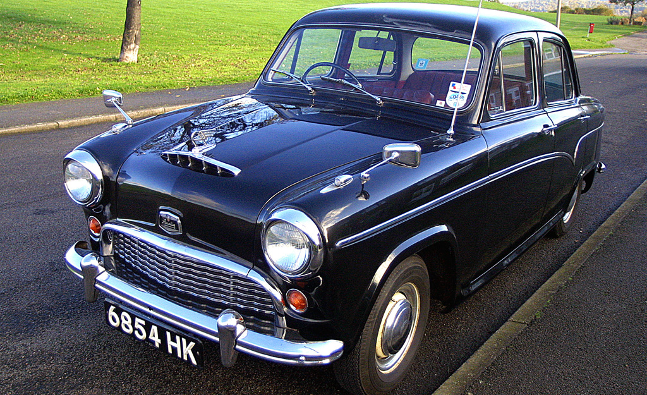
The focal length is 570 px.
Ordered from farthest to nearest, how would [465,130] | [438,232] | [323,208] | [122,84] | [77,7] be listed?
1. [77,7]
2. [122,84]
3. [465,130]
4. [438,232]
5. [323,208]

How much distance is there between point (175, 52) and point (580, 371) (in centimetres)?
1829

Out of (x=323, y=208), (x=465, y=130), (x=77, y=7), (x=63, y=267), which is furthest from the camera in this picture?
(x=77, y=7)

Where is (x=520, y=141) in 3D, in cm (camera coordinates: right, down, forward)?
(117, -33, 340)

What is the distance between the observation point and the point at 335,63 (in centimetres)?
389

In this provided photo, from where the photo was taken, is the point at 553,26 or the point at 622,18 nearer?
the point at 553,26

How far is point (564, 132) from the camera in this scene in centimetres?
400

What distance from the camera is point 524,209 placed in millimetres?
3574

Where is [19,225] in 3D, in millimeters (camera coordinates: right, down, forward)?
(-2435, 228, 4570)

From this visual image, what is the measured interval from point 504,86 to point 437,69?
433 mm

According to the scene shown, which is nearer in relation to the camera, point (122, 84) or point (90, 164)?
point (90, 164)

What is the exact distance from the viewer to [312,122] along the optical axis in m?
3.20

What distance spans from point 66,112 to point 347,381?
8.13m

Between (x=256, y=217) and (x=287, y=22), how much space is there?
32.0 meters

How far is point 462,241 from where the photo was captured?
2.95 meters

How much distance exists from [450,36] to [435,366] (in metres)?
1.93

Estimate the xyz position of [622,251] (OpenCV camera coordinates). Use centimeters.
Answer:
(240, 43, 459)

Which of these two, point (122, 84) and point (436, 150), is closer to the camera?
point (436, 150)

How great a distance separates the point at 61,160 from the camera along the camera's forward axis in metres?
6.52

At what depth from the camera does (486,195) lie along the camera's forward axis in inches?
122

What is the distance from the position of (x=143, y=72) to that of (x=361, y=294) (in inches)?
526

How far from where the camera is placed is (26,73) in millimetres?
13414

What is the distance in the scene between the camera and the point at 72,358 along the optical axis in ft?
9.65
